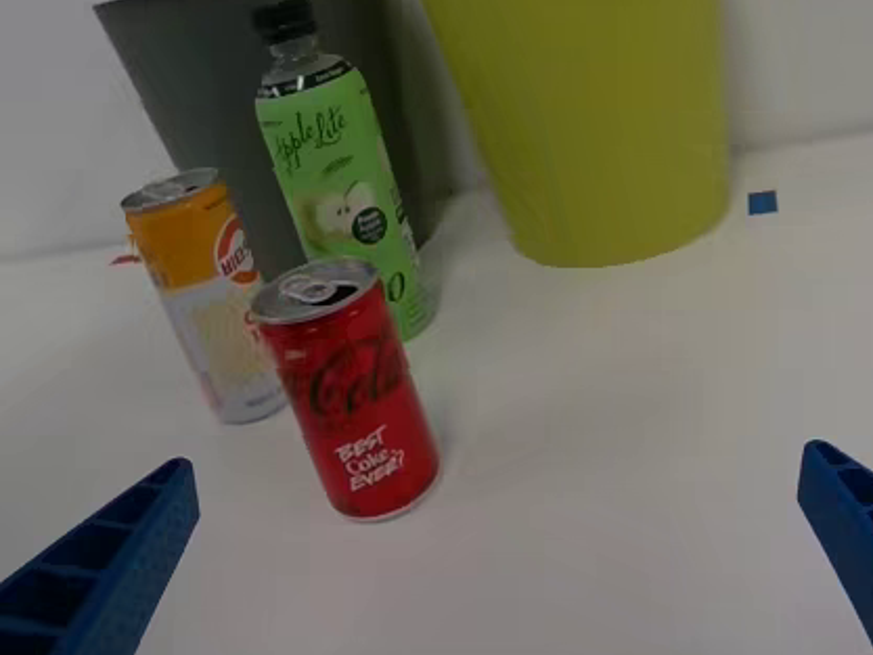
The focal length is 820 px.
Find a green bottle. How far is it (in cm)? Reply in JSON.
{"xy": [336, 183], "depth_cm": 44.9}
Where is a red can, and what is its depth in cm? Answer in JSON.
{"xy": [348, 392], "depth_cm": 32.4}
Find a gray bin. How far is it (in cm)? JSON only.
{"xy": [233, 59], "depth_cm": 49.6}
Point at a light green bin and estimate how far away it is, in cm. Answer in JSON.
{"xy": [587, 59], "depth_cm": 46.4}
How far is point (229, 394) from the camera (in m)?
0.441
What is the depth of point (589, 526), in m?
0.322
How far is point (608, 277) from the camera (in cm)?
51.3
